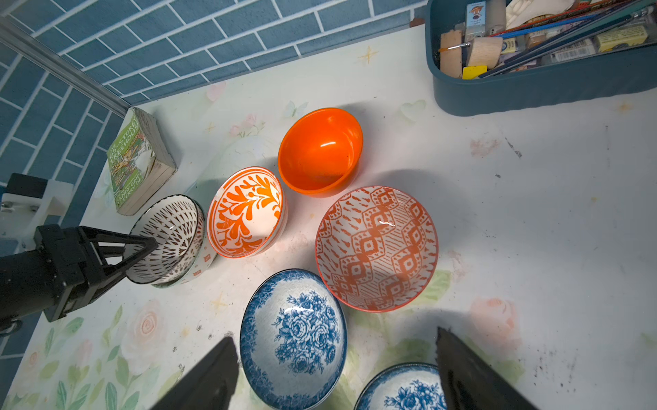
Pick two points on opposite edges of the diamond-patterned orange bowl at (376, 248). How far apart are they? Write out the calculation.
Actual size ≈ 11.6 cm
Edge pixels: (315, 253), (438, 245)
Size in the image = √((438 − 315)² + (253 − 245)²) = 123 px
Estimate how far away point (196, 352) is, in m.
0.319
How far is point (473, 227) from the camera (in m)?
0.251
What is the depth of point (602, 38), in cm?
24.6
